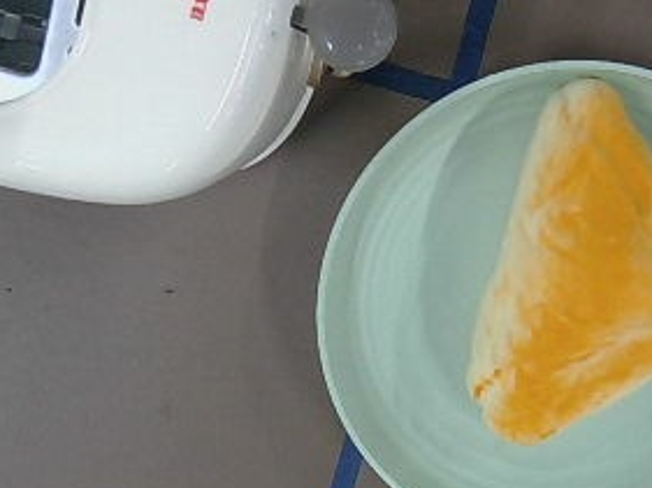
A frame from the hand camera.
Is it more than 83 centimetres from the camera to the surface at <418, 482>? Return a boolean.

false

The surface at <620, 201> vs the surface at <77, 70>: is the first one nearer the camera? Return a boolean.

false

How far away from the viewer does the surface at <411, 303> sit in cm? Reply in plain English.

The surface at <411, 303> sits about 44.0 centimetres away.

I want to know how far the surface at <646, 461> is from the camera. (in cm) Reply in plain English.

I'd say 44.2 centimetres.

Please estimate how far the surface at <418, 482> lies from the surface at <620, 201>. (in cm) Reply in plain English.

Roughly 14.4 centimetres.

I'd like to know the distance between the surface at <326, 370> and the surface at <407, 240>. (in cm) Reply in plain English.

Straight line: 6.2 centimetres.

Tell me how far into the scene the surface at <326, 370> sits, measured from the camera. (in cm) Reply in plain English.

Depth: 42.5 centimetres.

